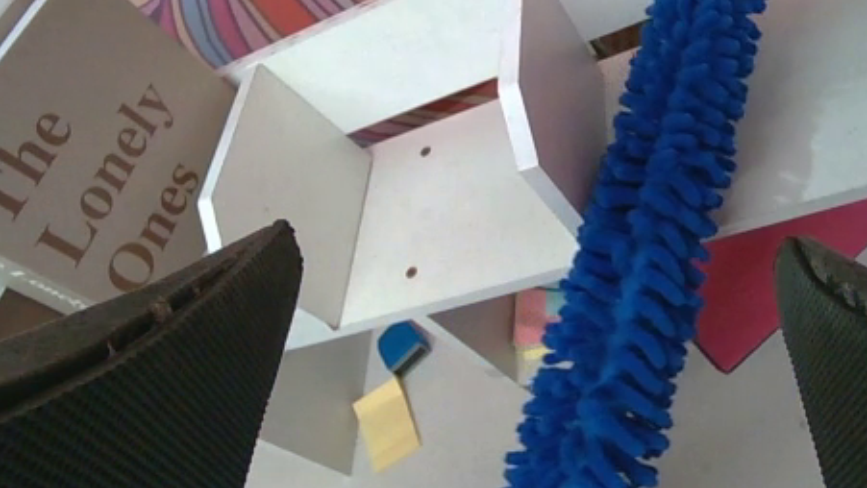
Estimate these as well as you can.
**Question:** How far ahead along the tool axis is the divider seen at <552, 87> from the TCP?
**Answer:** 19.2 cm

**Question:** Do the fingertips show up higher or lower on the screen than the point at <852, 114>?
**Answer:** lower

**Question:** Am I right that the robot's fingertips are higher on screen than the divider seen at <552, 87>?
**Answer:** no

